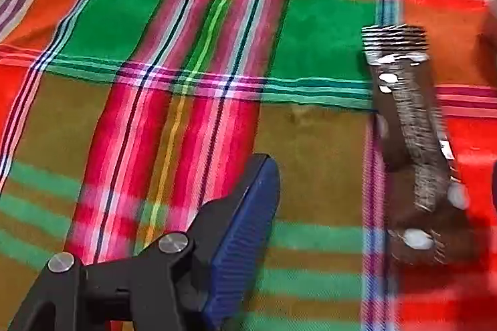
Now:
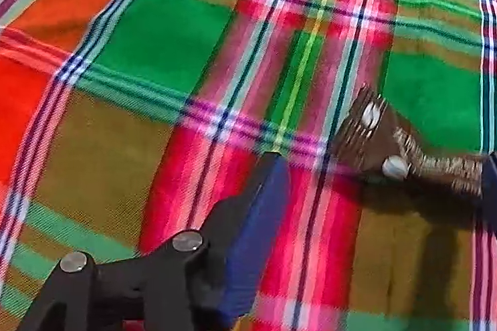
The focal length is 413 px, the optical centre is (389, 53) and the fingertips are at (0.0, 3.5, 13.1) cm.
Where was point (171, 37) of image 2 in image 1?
[115, 23]
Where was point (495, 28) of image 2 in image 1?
out of view
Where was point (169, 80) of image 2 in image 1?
[112, 53]
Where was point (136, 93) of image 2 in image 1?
[87, 67]
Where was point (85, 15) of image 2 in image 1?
[54, 22]
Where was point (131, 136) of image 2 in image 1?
[82, 97]
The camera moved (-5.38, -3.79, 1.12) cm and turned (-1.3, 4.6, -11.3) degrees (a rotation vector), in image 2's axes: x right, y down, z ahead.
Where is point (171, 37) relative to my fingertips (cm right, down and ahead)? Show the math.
Same point in image 1: (115, 23)
Lens distortion: too large to triangulate
Depth ≈ 14.0 cm
Right of the camera ≈ -8.2 cm
Down from the camera ≈ -0.6 cm
From the fingertips = (right, down, depth) − fingertips = (-8.2, -0.6, 14.0) − (0.0, 3.5, 13.1) = (-8.2, -4.1, 0.9) cm
Between the fingers? no
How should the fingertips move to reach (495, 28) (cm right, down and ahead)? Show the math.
Same point in image 1: out of view, so can't triangulate
Depth ≈ 19.0 cm
Right of the camera = (x − centre x) × depth ÷ focal length = (495 − 389) × 19.0 ÷ 413 = 4.9 cm
Down from the camera = (y − centre y) × depth ÷ focal length = (28 − 53) × 19.0 ÷ 413 = -1.2 cm
From the fingertips = (right, down, depth) − fingertips = (4.9, -1.2, 19.0) − (0.0, 3.5, 13.1) = (4.9, -4.7, 5.9) cm
Between the fingers? no
